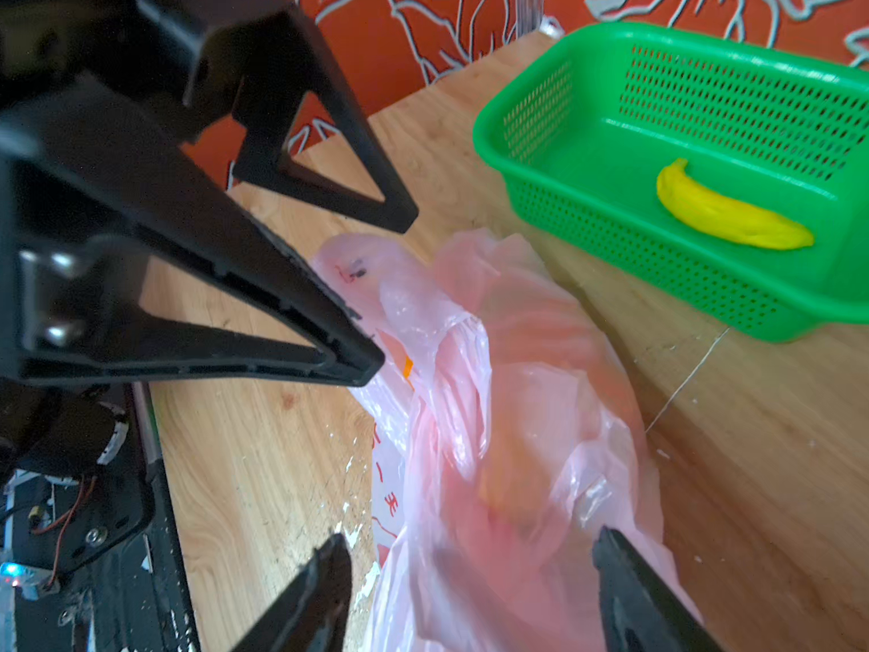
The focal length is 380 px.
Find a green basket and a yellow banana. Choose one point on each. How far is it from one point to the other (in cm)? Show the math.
Green basket: at (847, 148), depth ~ 37.4 cm
Yellow banana: at (705, 210), depth ~ 37.4 cm
Offset across the image ~ 14.9 cm
Depth offset = 37.4 - 37.4 = 0.0 cm
Distance = sqrt(offset across the image**2 + depth offset**2) = sqrt(14.9**2 + 0.0**2) = 14.9 cm
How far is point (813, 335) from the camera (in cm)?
33.4
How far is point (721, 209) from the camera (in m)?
0.37
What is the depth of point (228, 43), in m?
0.11
